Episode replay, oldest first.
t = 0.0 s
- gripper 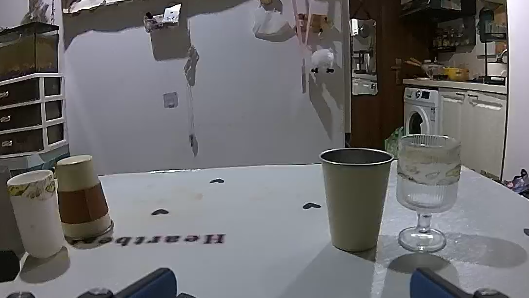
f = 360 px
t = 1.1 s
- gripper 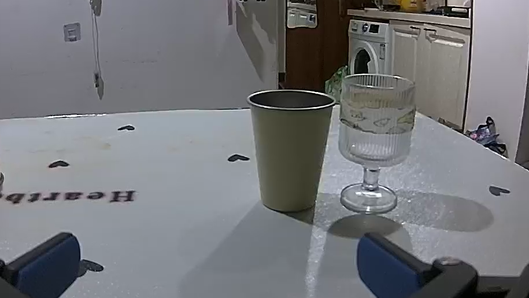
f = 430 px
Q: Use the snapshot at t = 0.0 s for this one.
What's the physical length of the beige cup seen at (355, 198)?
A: about 12.2 centimetres
